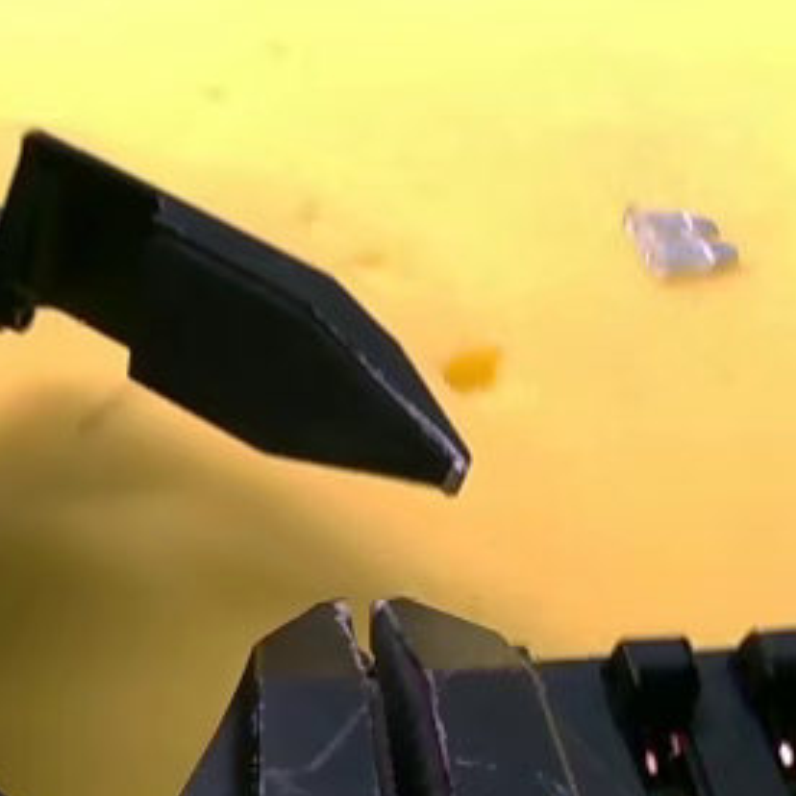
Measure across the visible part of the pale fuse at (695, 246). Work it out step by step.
True size: about 2.1 cm
Edges: (633, 240), (736, 251)
Apparent size = sqrt((736 - 633)^2 + (251 - 240)^2) = 104 px
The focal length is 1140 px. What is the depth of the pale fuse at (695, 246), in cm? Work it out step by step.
Depth = focal length * true size / apparent size = 1140 * 2.1 / 104 = 23.0 cm
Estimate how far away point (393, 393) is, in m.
0.15
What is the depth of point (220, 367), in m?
0.16
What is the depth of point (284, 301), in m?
0.15
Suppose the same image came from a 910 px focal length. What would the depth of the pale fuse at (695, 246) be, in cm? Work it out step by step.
Depth = focal length * true size / apparent size = 910 * 2.1 / 104 = 18.4 cm
